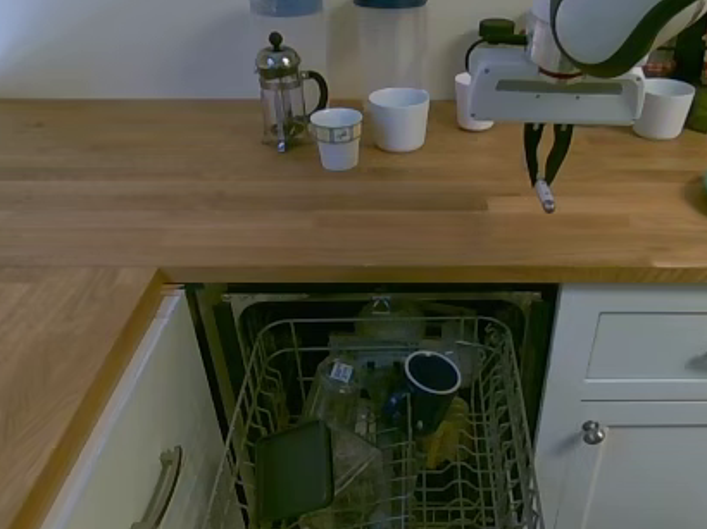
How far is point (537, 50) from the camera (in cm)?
71.9
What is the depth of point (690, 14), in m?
0.609
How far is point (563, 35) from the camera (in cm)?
59.0
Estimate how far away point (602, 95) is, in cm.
76.6
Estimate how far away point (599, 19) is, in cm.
56.1
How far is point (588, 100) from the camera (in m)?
0.772
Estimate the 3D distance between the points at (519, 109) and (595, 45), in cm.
21.2
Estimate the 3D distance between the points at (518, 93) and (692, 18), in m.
0.203
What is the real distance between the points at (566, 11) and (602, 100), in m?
0.213
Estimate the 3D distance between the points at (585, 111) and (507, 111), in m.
0.089
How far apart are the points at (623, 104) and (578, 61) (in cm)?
20.2
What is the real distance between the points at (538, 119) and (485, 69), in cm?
9.0
